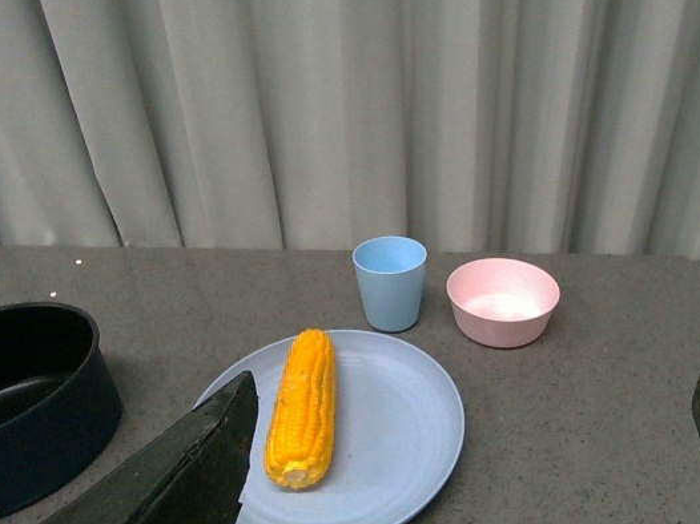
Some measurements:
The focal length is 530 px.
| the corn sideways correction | left by 9.5 cm |
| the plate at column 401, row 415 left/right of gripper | left |
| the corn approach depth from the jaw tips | 19.1 cm |
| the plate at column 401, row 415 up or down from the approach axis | down |
